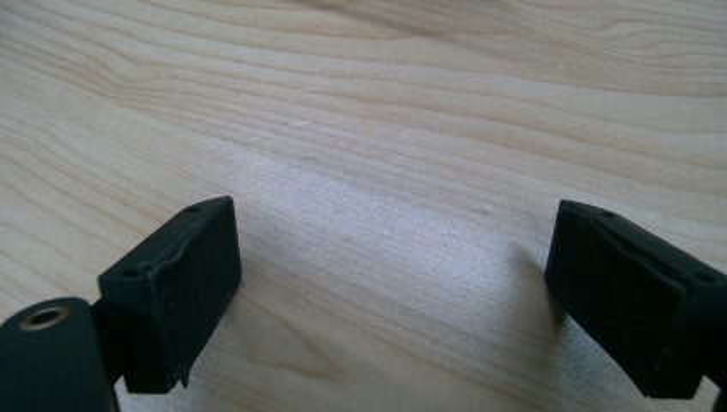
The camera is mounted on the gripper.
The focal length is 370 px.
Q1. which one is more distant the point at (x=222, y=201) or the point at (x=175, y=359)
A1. point at (x=222, y=201)

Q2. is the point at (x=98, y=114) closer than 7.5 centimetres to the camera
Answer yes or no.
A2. No

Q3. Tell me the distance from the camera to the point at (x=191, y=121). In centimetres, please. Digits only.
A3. 12.5

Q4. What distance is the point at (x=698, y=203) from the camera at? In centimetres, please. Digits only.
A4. 11.1

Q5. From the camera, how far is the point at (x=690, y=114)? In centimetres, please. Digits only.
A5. 12.6

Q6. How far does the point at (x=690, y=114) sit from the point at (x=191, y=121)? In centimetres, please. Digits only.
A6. 16.9

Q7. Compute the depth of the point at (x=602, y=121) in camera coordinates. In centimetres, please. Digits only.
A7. 12.5

